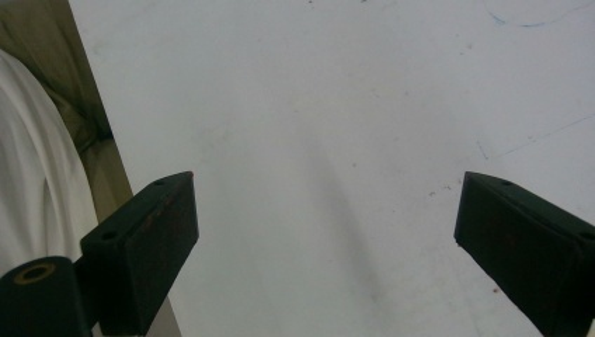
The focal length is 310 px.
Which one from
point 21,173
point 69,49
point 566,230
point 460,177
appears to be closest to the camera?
point 566,230

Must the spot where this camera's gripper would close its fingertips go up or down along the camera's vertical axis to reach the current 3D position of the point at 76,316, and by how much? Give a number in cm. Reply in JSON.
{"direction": "down", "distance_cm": 1.8}

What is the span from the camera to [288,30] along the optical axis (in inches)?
9.36

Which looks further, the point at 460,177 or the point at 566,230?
the point at 460,177

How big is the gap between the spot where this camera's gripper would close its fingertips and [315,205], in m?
0.111

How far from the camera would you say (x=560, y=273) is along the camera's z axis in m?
0.064

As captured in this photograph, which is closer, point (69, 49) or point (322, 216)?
point (322, 216)

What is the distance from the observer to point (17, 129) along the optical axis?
0.957 ft

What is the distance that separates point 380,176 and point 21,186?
32.4cm

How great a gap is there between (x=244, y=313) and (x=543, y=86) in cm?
26.7

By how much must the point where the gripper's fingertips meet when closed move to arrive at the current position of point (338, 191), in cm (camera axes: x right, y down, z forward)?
(2.1, 1.0, 10.8)

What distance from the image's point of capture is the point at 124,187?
34.3cm

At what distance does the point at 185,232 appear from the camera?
0.294ft

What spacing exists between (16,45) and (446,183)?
446mm

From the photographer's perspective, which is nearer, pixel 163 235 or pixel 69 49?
pixel 163 235

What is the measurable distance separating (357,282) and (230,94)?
168mm

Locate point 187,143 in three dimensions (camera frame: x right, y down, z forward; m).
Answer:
(-0.085, -0.019, 0.237)

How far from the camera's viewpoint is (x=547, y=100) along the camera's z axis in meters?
0.212

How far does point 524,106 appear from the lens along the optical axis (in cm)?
21.3

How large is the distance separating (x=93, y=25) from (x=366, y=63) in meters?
0.231

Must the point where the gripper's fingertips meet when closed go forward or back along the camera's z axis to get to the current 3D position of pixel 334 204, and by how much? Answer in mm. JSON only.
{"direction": "forward", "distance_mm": 108}

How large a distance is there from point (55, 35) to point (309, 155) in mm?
338

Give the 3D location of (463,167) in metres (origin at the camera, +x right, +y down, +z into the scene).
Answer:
(0.117, 0.000, 0.213)

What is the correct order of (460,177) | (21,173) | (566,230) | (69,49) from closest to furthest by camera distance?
(566,230)
(460,177)
(21,173)
(69,49)

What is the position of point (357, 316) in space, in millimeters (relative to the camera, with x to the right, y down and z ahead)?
(41, 102, 210)

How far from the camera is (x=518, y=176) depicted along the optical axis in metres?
0.209

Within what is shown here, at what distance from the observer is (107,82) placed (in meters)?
0.250
